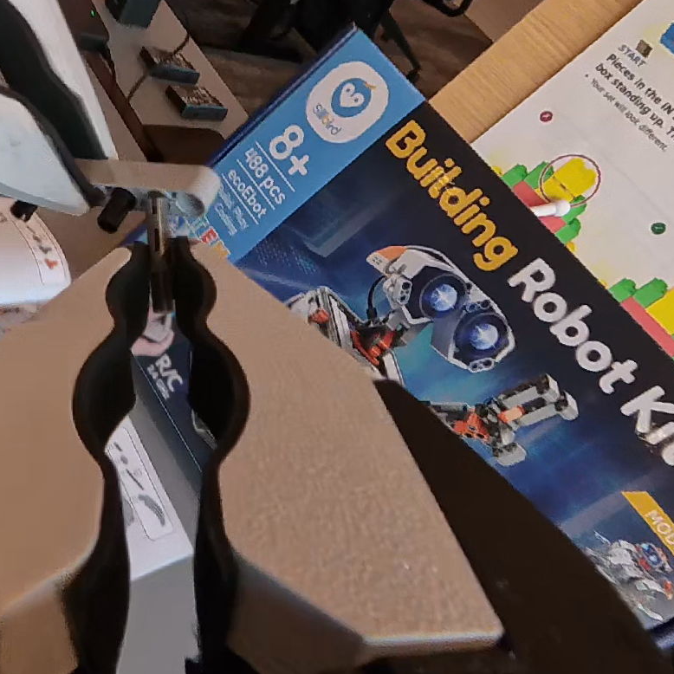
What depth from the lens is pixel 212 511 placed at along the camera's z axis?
0.077 m

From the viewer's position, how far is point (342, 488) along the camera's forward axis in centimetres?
8.3

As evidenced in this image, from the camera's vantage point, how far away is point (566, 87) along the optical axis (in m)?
0.434

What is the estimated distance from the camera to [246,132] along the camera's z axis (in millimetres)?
409

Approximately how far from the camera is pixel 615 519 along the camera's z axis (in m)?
0.341
